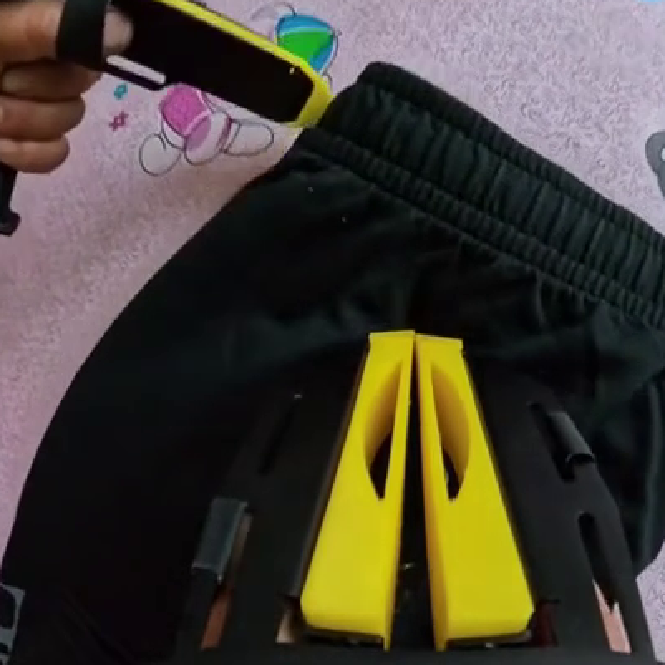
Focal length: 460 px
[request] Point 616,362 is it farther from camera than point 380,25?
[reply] no
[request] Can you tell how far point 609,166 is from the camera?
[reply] 18.6 centimeters
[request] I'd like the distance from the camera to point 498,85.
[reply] 20.9 centimeters
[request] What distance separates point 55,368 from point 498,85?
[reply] 28.9 centimeters
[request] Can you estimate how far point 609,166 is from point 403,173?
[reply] 11.0 centimeters
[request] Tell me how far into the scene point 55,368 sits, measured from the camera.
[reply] 25.1 centimeters
